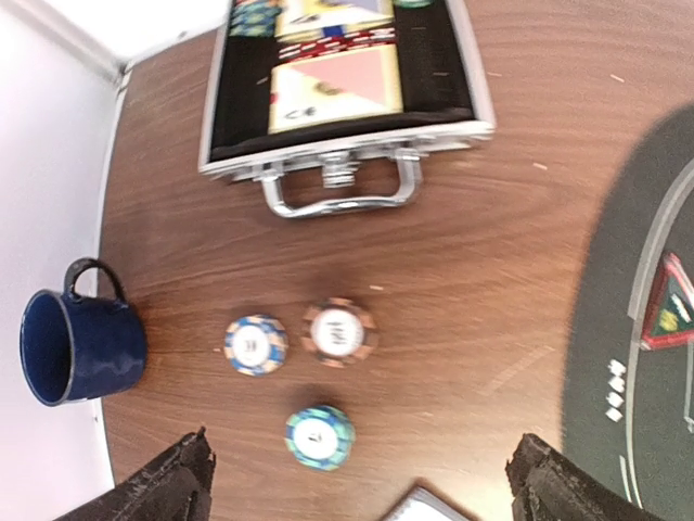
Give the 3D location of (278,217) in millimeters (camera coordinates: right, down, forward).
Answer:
(-58, -40, 264)

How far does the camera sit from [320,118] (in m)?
0.24

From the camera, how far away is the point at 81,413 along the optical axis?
319 mm

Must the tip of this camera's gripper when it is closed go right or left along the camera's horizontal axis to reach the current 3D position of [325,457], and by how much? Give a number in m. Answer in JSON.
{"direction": "left", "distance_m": 0.021}

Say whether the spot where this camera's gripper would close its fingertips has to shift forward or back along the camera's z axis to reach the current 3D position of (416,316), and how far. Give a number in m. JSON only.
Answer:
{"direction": "forward", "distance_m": 0.141}

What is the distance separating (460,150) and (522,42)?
12.3 cm

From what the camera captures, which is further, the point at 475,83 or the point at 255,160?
the point at 255,160

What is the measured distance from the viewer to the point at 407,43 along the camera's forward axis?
240 mm

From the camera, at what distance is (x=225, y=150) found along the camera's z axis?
0.789 ft

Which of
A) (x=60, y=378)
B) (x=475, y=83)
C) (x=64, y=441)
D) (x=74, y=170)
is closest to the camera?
(x=475, y=83)

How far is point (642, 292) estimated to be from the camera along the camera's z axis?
7.83 inches

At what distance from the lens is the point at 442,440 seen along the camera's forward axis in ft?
0.72

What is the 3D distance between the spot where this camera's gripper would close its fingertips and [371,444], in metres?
0.15

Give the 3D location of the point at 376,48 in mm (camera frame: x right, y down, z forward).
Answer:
(15, -169, 241)

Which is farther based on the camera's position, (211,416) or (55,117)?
(55,117)

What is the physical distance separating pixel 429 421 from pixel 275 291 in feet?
0.46

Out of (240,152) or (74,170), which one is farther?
(74,170)

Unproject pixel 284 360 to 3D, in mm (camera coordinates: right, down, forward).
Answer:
(-51, 63, 249)

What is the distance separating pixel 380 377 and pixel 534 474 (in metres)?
0.16

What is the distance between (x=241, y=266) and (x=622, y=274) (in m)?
0.28

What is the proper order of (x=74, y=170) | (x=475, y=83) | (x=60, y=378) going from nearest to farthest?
1. (x=475, y=83)
2. (x=60, y=378)
3. (x=74, y=170)

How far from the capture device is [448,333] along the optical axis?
0.748ft

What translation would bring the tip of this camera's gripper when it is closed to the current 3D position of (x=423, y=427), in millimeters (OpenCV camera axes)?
(43, 49, 130)

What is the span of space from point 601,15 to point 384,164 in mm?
264

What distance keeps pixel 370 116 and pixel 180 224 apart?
18.0 centimetres

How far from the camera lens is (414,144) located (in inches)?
8.74

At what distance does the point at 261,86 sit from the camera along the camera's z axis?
25.6 centimetres
